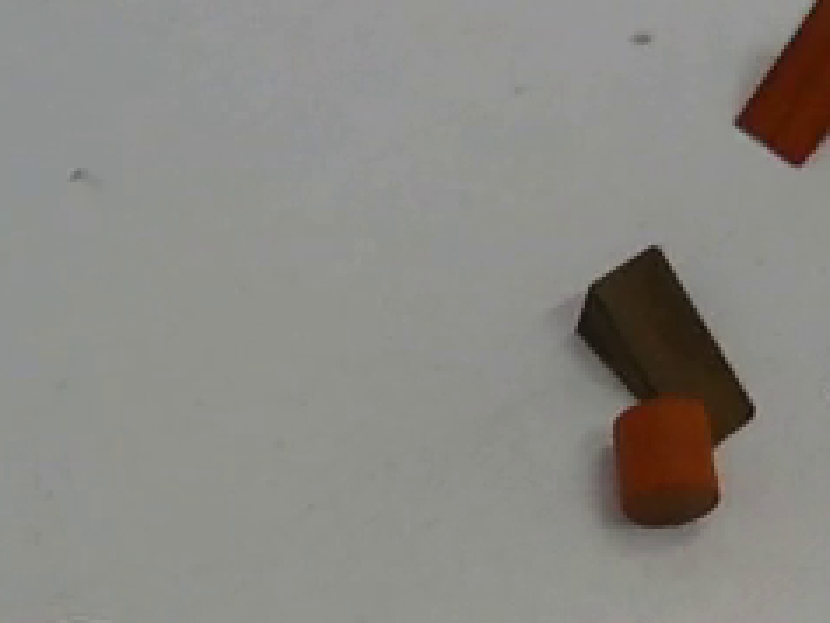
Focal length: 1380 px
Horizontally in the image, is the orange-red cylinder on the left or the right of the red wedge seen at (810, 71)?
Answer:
left
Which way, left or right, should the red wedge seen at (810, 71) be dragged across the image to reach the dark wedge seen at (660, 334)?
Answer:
left
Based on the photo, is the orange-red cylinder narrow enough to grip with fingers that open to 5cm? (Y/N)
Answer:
Y
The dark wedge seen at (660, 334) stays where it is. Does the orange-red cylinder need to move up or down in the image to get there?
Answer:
up
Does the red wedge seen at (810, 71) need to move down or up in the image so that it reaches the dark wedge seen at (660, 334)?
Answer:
down
